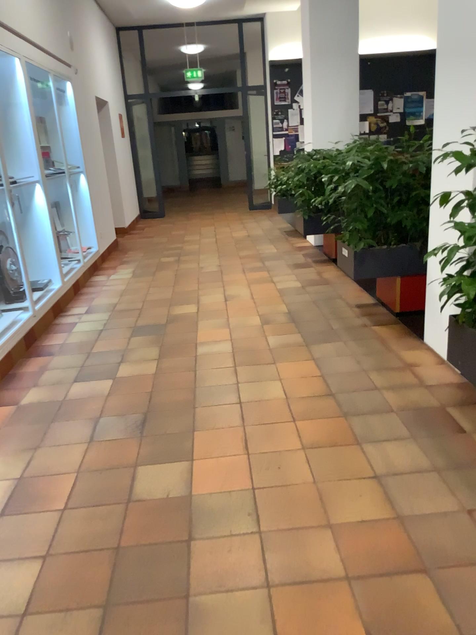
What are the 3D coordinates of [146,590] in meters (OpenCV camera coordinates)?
(-0.29, 0.88, 1.65)

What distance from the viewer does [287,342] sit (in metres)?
3.60

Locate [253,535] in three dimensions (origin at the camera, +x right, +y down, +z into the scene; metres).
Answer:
(0.06, 0.80, 1.85)

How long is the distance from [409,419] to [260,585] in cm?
121

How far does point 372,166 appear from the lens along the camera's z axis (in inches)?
144

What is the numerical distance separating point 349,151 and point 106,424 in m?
2.58

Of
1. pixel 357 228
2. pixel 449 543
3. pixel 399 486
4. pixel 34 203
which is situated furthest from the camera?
pixel 34 203

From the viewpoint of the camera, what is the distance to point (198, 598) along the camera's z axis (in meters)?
1.61

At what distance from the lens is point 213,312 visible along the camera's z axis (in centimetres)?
431

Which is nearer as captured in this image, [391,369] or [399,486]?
[399,486]

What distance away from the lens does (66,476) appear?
89.6 inches

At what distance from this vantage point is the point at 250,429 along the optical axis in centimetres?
255

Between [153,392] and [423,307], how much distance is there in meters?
1.72

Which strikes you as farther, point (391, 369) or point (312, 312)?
point (312, 312)

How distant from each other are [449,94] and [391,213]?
995 mm

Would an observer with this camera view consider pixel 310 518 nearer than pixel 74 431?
Yes

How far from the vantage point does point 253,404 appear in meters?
2.78

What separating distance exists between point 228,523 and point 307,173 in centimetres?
291

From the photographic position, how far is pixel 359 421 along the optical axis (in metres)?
2.54

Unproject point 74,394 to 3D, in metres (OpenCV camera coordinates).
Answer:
(-0.95, 0.49, 3.06)

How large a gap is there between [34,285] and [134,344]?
106cm

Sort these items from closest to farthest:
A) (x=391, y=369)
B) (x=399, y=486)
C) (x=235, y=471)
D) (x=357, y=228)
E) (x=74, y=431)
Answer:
(x=399, y=486) → (x=235, y=471) → (x=74, y=431) → (x=391, y=369) → (x=357, y=228)

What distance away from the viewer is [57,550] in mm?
1854
